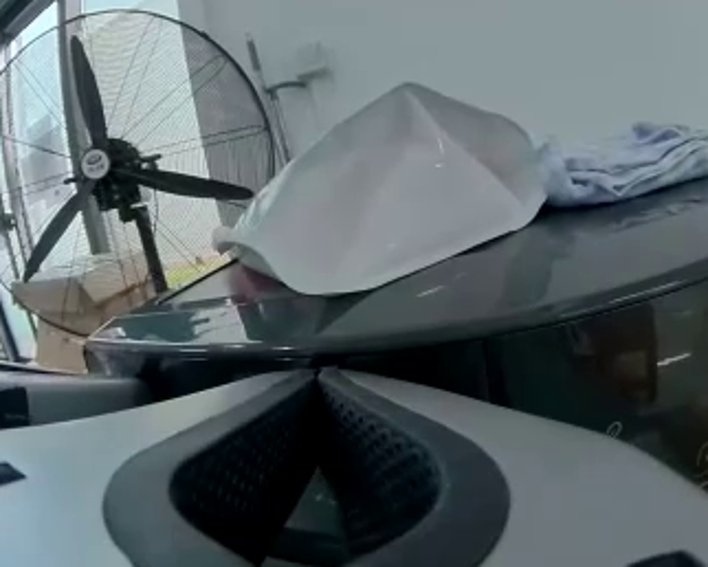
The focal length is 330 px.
[request] Which would the camera see as farther away: the point at [546, 218] or the point at [128, 126]?
[reply] the point at [128, 126]
[request] Say the depth of the point at [513, 18].
[reply] 23.4 inches
[request] How far away does the point at [95, 119] sit from the point where this was shot?
[reply] 21.7 inches
[request] Along the viewing direction, how far away is the point at [612, 245]?
[reply] 5.0 inches
[request] Taking the point at [495, 185] as the closer one, how much farther is the point at [381, 3]?
[reply] 18.1 inches
[request] How far apart, point to point, are the point at [95, 119] and the point at [546, 218]?
[reply] 33.2 inches
[request] Estimate, in the real 3D scene, the distance from the point at [495, 185] to the point at [612, 245].
[reply] 2.6 inches
